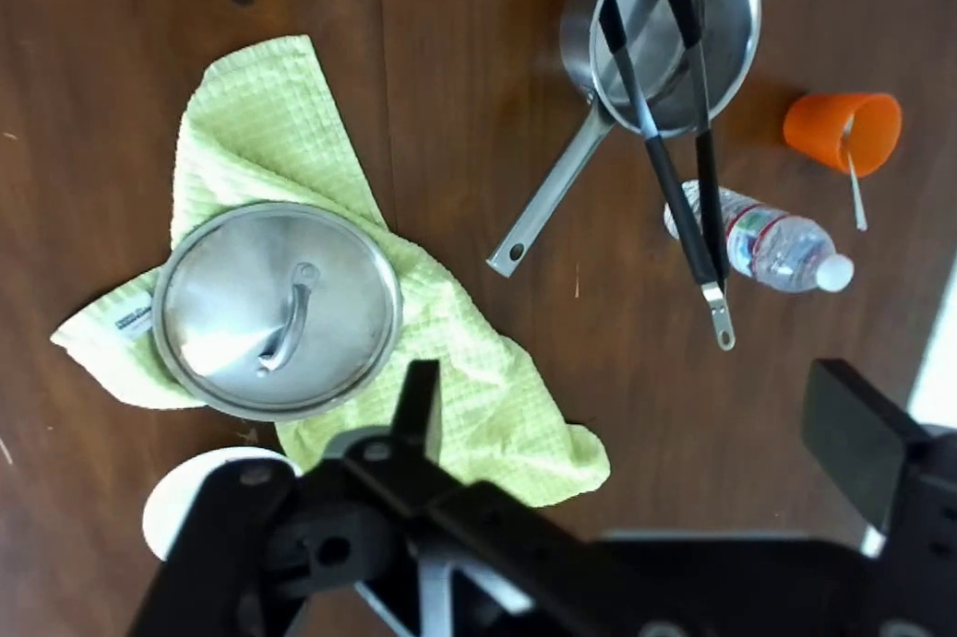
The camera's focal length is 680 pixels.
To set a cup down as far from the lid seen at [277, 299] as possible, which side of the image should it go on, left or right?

Right.

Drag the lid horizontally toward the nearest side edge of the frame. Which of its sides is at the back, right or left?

Right.

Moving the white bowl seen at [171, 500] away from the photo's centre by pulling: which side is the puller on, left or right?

Left.

